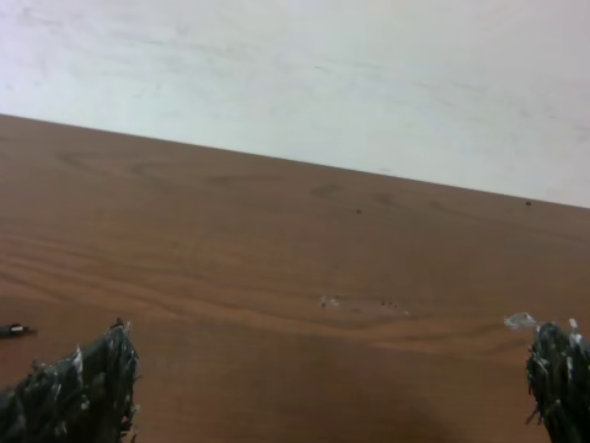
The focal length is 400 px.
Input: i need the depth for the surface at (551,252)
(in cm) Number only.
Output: 47.1
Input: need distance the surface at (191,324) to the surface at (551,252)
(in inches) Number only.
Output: 16.9
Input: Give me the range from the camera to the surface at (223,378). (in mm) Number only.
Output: 277
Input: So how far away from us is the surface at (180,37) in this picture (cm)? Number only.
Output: 53.3
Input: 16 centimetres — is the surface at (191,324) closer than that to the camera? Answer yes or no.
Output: No
